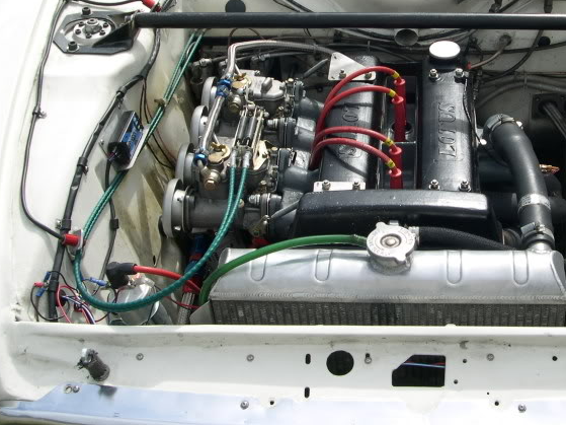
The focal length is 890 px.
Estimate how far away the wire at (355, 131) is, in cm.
139.5
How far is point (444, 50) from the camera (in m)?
1.471
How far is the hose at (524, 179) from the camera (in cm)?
131.5
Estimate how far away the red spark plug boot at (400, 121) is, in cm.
151.0
